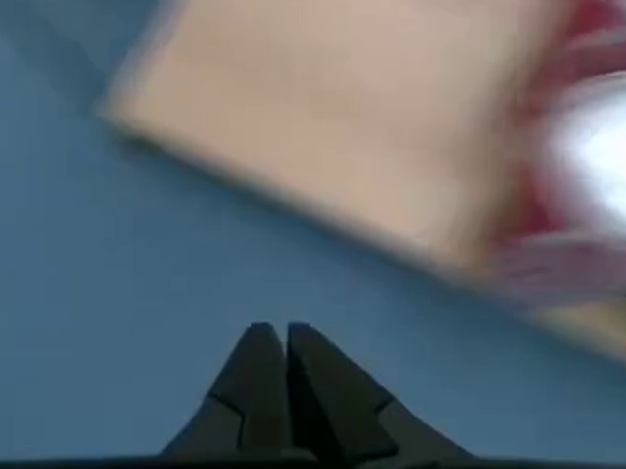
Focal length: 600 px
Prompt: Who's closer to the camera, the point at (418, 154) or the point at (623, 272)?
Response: The point at (623, 272).

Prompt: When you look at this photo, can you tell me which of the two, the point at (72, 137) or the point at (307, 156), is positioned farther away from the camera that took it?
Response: The point at (72, 137).

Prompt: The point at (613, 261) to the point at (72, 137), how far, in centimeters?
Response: Approximately 31 cm.

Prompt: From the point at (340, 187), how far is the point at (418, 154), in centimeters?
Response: Approximately 4 cm.

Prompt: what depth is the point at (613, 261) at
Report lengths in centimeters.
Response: Approximately 18 cm.

